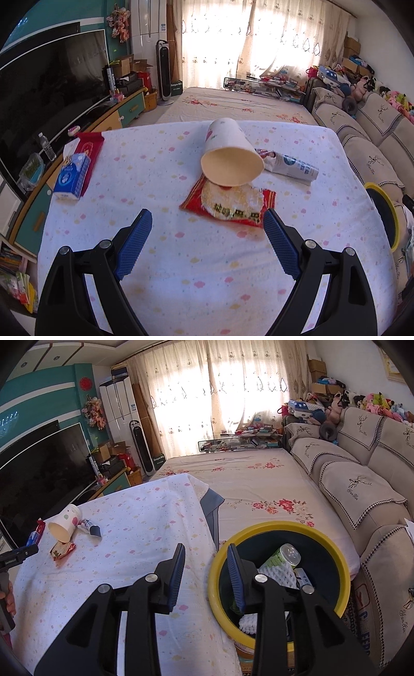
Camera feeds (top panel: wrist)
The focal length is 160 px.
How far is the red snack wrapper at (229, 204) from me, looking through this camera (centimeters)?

19.0

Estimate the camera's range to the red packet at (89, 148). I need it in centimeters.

23.6

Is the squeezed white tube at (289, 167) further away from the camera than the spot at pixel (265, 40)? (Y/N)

N

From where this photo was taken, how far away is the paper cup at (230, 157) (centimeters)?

18.5

